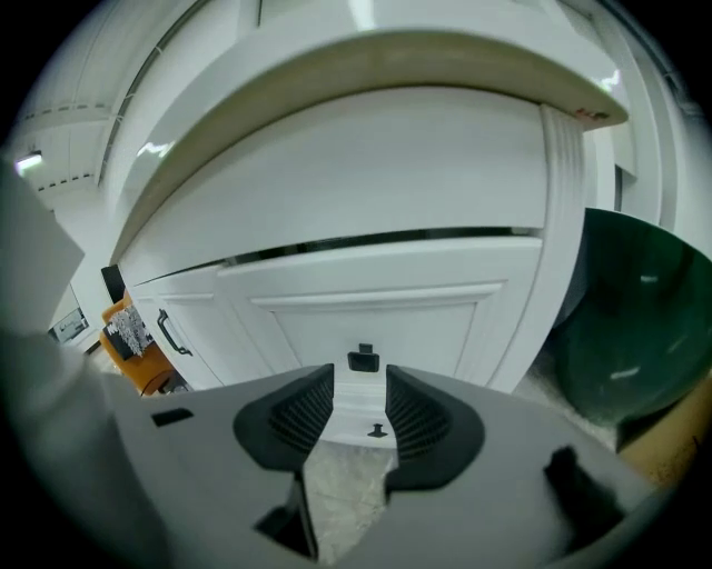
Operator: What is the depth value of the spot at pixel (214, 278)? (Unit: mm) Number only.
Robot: 153
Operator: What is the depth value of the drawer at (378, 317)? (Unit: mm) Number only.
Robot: 143
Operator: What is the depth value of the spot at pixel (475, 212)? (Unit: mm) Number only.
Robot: 90
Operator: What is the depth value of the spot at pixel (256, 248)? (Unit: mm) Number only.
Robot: 128
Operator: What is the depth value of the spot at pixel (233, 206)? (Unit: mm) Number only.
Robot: 113
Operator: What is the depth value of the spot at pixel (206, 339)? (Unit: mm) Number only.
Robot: 225
